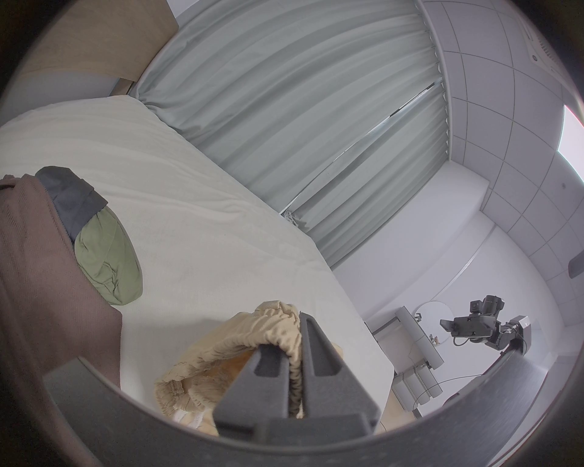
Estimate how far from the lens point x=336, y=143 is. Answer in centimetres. 114.4 cm.
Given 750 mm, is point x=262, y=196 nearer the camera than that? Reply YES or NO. NO.
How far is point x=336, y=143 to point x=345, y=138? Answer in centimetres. 9.2 cm.
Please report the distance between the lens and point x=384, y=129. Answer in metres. 1.160 m.
